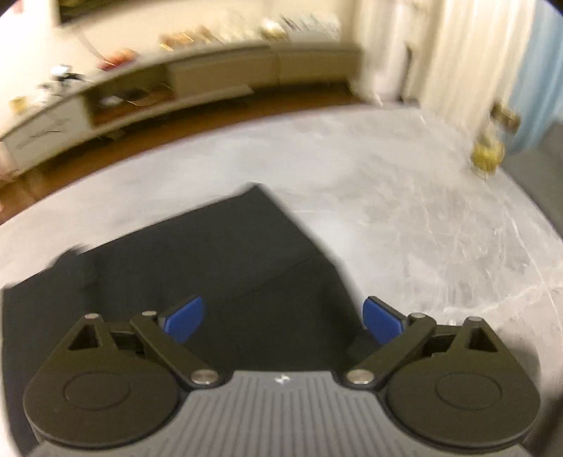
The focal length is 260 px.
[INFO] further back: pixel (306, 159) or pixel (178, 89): pixel (178, 89)
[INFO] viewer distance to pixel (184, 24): 1085 mm
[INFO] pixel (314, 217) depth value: 339 mm
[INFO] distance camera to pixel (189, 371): 62 mm
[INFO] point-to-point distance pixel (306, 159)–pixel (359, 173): 88 mm
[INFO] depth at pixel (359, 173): 397 mm
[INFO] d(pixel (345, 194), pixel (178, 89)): 1234 mm
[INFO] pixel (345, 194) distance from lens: 367 mm
